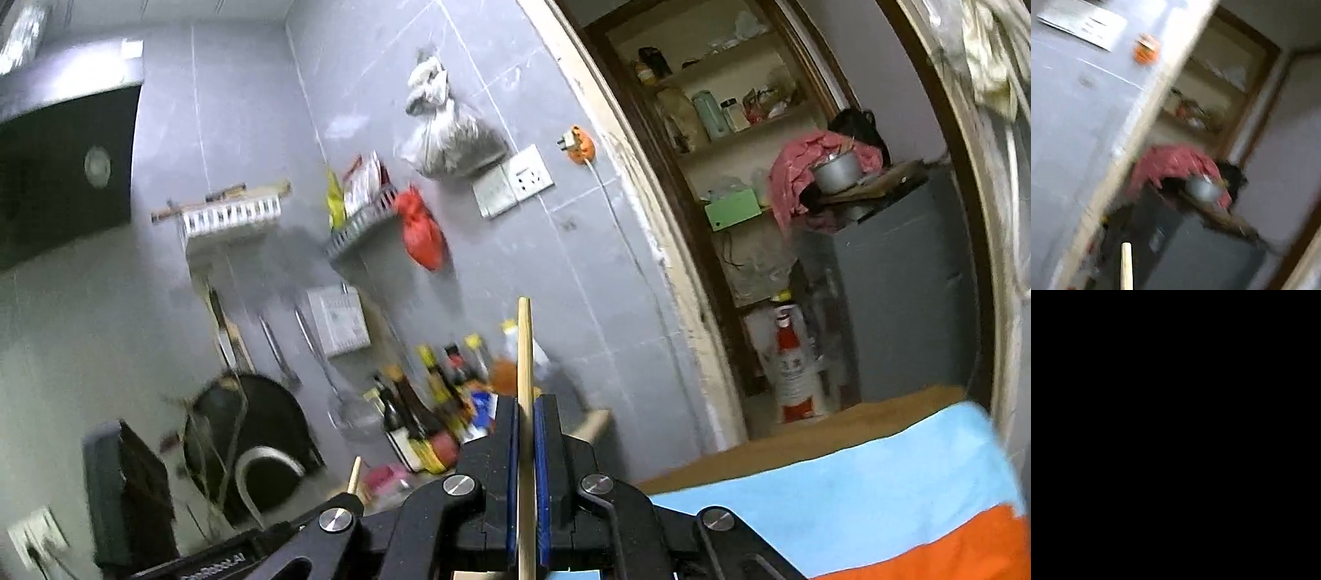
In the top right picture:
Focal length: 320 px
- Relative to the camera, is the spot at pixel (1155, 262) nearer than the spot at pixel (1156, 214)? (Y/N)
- Y
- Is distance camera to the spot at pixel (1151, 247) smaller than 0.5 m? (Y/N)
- N
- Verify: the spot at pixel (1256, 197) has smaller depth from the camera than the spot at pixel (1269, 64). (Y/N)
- Y
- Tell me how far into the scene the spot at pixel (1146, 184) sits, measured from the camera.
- 1.71 m
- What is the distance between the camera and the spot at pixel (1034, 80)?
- 0.64 m
